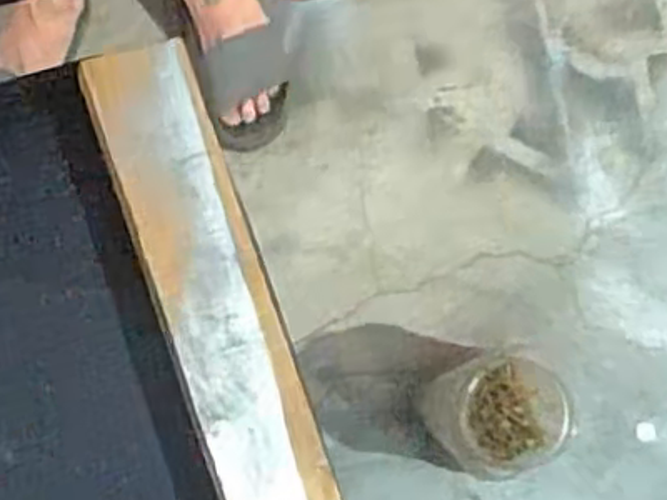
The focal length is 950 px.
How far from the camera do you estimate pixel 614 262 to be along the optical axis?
118.2cm

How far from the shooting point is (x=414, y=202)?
1.17 meters

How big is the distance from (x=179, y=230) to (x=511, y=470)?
521mm

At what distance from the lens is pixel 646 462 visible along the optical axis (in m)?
1.14

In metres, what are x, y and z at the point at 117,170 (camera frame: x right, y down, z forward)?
(-0.145, -0.053, 0.625)

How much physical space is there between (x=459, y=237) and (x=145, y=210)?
2.026 feet

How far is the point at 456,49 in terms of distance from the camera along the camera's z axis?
119.8 cm

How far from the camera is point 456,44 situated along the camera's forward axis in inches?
47.19

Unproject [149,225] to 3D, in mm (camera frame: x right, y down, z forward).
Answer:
(-123, -16, 622)

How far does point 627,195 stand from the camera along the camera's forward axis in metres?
1.20

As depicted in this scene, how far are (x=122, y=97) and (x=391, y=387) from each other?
0.59 meters

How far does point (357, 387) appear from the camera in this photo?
1.11 metres

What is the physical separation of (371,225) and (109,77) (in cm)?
57.1

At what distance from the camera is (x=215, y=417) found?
1.993ft

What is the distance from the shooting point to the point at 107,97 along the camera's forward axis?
63.0cm

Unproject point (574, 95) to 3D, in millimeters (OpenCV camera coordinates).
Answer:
(288, -187, 1217)
